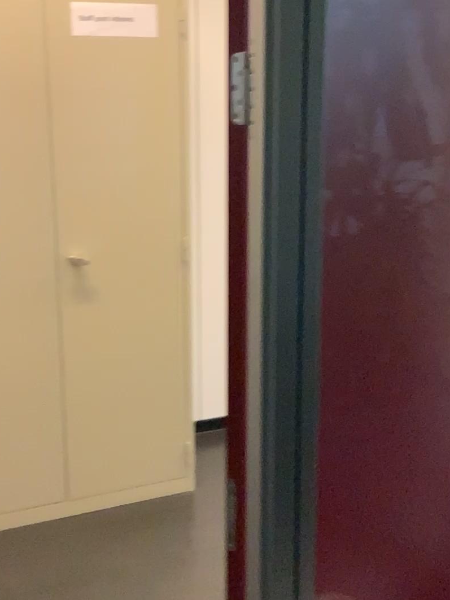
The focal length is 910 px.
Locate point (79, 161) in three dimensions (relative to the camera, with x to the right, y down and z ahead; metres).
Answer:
(-0.49, -0.47, 3.05)

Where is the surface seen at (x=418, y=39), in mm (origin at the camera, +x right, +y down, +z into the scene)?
(400, -539, 1856)

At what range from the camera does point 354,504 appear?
2019 millimetres

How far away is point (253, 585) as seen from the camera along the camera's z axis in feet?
5.43

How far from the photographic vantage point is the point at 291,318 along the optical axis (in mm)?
1621

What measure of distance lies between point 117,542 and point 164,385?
0.59 m

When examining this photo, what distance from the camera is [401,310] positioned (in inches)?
78.0

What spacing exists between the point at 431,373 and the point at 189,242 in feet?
6.07

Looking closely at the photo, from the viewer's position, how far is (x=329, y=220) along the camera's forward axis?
154 cm

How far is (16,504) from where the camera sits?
10.6 ft

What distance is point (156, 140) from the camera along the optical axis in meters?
3.17

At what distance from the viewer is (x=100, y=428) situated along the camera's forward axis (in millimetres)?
3317

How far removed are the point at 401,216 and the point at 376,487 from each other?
61 cm

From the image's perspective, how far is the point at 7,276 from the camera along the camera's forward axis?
10.00 feet

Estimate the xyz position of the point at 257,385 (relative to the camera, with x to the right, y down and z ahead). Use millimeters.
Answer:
(57, 151, 1598)

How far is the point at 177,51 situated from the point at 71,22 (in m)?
0.45
